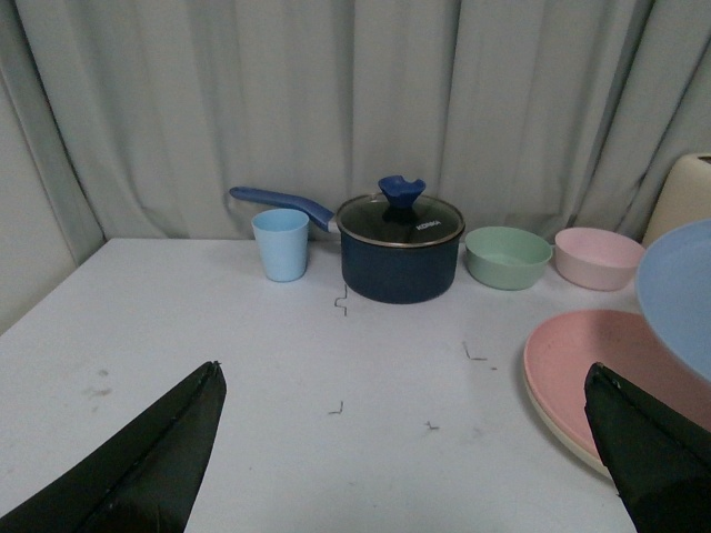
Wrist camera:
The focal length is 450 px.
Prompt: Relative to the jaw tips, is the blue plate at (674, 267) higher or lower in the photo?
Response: Higher.

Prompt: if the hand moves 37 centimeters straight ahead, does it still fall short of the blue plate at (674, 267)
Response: No.

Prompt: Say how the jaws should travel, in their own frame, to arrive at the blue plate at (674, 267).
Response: 11.5 inches to the right / 5.2 inches down / 11.1 inches forward.

